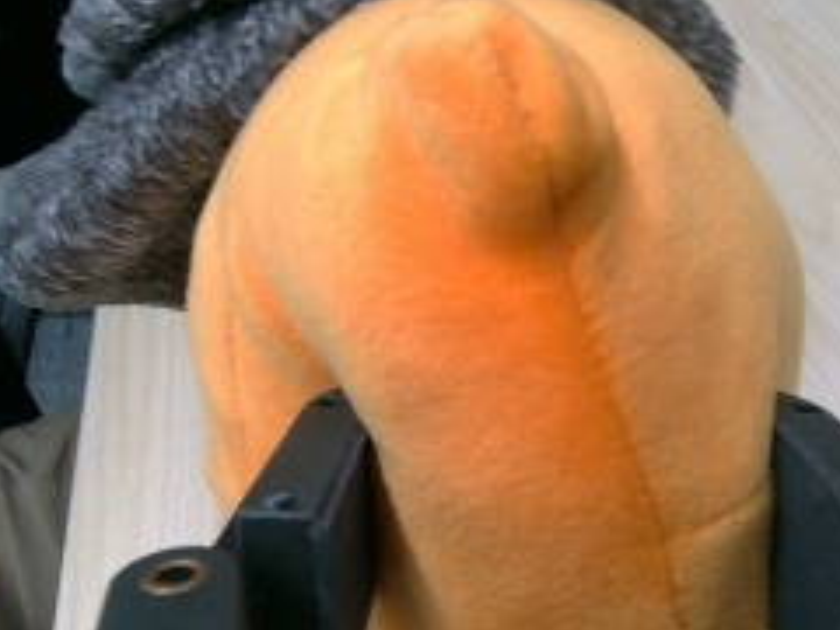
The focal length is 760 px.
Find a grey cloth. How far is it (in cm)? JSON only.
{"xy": [180, 33], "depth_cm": 13.4}
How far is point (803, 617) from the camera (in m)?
0.08
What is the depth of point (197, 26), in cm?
13.2
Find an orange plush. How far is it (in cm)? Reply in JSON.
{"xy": [495, 246], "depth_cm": 7.4}
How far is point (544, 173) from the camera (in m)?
0.07
